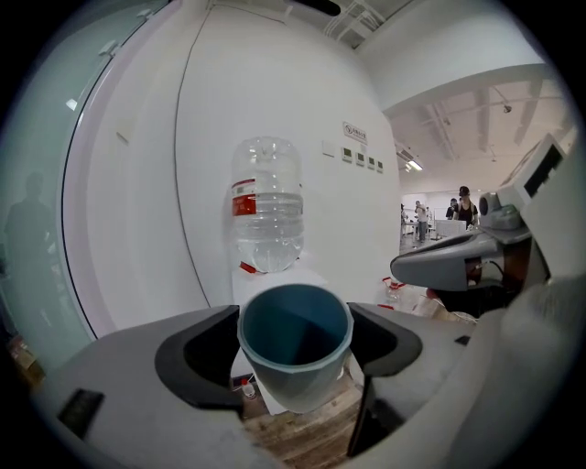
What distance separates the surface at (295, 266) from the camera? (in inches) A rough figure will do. 22 in.
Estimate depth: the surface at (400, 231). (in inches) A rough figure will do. 50 in.
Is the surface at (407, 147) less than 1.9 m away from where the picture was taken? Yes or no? No.
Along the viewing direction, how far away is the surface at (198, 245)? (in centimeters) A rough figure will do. 50 cm.
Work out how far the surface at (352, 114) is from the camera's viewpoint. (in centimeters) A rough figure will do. 84 cm.
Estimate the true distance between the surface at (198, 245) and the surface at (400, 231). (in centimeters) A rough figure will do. 171 cm.
